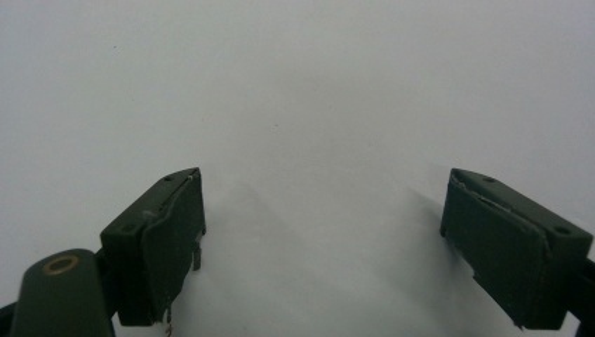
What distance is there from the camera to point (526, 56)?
14.4 centimetres

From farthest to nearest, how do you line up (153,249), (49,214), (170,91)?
(170,91), (49,214), (153,249)

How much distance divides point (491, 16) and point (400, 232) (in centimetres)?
13.2

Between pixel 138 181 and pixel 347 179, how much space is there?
0.079 m

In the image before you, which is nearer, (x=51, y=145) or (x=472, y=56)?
(x=51, y=145)

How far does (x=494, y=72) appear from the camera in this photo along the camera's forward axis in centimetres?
13.9

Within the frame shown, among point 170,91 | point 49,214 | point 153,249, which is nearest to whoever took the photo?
point 153,249

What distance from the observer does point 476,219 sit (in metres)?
0.074

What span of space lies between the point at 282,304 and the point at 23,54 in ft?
0.549

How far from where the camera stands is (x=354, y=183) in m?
0.114

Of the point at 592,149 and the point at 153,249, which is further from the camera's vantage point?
the point at 592,149

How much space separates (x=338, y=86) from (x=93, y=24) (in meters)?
0.130

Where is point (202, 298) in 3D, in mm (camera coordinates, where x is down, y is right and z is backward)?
(41, -30, -96)

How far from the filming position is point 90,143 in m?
0.122

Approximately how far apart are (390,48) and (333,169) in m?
0.072

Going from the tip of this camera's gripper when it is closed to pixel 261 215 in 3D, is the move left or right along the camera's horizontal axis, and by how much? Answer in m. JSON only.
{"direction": "left", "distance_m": 0.021}

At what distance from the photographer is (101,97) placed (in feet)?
0.435

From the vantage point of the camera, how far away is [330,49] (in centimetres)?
14.5

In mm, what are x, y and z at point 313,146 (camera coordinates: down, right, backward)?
(-8, 7, -121)

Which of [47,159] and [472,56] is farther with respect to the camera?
[472,56]

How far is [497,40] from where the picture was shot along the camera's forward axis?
0.490 ft

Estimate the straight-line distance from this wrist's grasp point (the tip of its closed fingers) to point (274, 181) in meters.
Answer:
0.017

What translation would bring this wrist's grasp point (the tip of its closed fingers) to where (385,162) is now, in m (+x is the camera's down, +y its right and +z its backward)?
(-0.009, 0.025, -0.005)

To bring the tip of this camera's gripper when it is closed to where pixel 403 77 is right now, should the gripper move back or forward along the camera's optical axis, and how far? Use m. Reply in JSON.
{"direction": "forward", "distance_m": 0.025}

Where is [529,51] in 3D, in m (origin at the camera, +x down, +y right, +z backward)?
(-0.056, 0.112, -0.146)

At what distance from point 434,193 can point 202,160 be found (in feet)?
0.289

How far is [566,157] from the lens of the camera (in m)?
0.119
